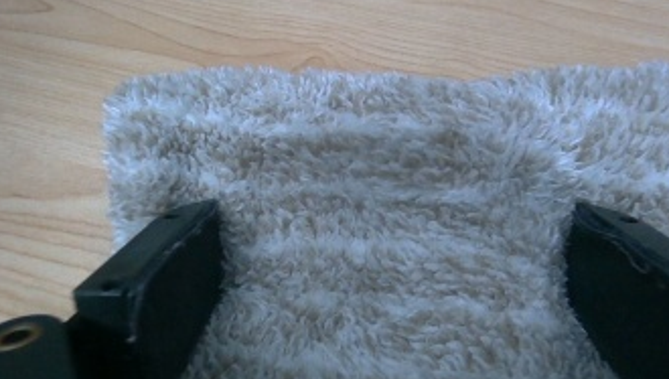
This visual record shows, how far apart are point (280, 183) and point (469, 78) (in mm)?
75

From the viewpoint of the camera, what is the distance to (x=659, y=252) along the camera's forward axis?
72mm

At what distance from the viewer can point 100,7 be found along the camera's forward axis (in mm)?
171

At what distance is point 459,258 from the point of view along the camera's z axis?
0.097 meters

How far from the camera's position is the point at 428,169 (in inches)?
4.29

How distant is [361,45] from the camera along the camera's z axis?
0.155m

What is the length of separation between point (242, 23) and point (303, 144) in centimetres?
7.5

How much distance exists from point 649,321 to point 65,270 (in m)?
0.128

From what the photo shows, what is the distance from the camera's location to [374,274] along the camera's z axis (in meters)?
0.095

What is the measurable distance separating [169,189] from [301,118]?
0.038 meters

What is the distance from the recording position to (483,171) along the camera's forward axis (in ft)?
0.358

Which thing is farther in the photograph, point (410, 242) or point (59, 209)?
point (59, 209)

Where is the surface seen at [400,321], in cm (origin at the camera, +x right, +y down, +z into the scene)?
(1.4, 2.7, 9.0)

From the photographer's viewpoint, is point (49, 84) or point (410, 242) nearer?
point (410, 242)

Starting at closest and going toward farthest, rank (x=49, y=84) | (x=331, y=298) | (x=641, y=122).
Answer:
(x=331, y=298)
(x=641, y=122)
(x=49, y=84)

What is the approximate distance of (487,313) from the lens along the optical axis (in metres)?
0.091

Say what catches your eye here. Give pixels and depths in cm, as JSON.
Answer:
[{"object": "cloth", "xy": [424, 300], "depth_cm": 9.2}]

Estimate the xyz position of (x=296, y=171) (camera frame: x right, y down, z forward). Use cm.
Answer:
(-0.9, -0.4, 11.1)
